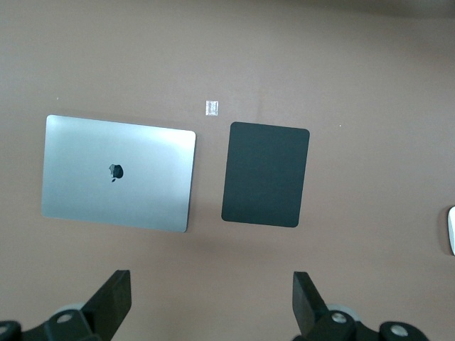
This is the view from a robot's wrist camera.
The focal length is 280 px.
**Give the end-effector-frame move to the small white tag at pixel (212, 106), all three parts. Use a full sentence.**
Your fingertips get to the small white tag at pixel (212, 106) if you move the hand 26 mm to the left, 162 mm up and 412 mm forward.

